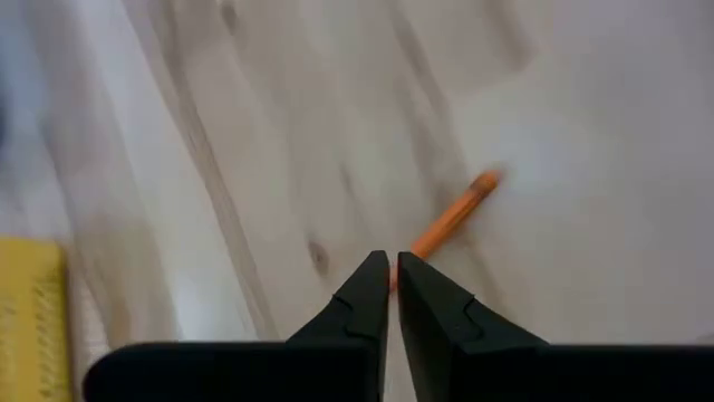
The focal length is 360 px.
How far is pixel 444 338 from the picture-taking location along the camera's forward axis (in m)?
0.06

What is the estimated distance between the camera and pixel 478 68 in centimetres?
16.4

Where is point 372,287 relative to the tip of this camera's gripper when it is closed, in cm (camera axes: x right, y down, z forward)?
(-0.8, -0.1, -3.0)

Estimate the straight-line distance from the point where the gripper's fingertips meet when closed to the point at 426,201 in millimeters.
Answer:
65

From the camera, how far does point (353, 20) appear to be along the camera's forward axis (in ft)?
0.59

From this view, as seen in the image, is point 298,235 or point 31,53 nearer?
point 298,235

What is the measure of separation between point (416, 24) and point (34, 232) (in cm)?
26.7

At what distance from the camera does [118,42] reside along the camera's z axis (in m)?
0.22

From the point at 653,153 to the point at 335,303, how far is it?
0.490 feet

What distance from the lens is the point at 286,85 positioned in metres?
0.19

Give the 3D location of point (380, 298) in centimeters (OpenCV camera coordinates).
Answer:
(0.4, 1.9, 7.4)

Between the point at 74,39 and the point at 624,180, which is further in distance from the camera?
the point at 74,39

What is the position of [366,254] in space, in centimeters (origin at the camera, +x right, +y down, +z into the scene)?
(0.3, 2.4, 17.4)

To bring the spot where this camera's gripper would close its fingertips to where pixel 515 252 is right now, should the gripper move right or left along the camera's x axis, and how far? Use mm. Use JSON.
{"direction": "right", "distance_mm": 58}

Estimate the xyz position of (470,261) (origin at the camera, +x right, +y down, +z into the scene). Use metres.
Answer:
(0.049, 0.026, 0.162)

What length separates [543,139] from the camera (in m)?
0.16

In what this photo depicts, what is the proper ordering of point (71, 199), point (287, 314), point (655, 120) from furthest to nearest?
point (71, 199), point (287, 314), point (655, 120)

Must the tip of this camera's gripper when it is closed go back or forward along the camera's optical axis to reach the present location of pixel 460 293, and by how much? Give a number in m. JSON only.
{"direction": "back", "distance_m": 0.032}

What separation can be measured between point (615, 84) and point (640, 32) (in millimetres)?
23

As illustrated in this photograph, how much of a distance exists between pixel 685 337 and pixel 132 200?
27.7 cm

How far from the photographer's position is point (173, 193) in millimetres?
205

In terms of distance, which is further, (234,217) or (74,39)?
(74,39)

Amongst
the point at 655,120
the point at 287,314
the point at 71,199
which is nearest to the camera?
the point at 655,120

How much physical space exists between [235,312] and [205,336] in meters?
0.02

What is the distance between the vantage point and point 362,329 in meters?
0.06

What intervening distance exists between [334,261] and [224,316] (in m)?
0.07

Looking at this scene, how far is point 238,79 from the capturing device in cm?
19.7
